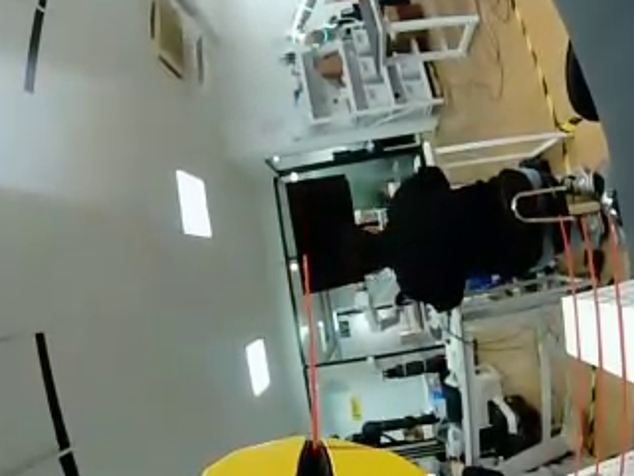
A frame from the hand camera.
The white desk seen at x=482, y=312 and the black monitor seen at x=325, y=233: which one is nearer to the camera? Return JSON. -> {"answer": "white desk"}
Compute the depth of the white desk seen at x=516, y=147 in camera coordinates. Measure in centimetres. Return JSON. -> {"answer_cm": 240.1}
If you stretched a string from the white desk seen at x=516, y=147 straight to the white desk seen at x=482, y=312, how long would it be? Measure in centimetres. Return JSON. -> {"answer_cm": 124.2}
